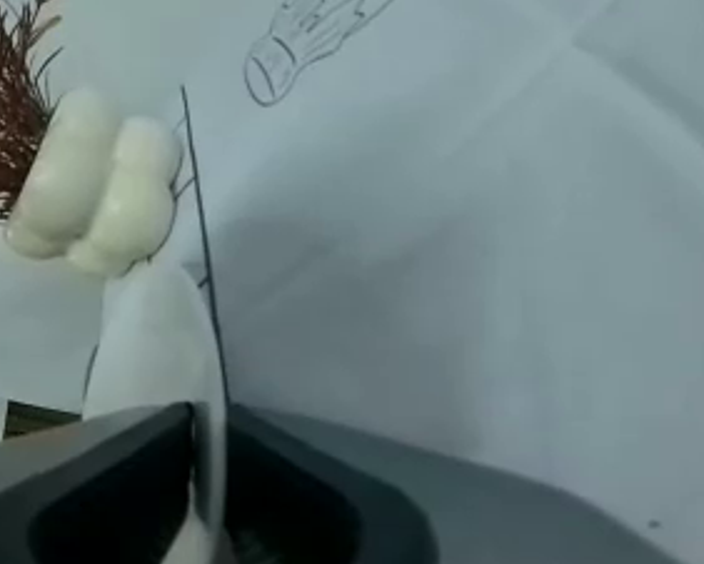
Prompt: Let me know the depth of point (268, 26). In centimetres, please. Digits only.
Response: 17.3

Prompt: What's the range from the camera to point (61, 200) (centimetres)? Digits only.
Response: 12.8

Prompt: From the camera's point of view, how much farther is point (113, 108) than point (388, 106) (centimetres)? Digits only.
Response: 3.8

Prompt: point (31, 348) vs point (515, 208), which is further away
Response: point (31, 348)

Prompt: Give me the depth of point (83, 308). In centimetres, please. Digits only.
Response: 50.6

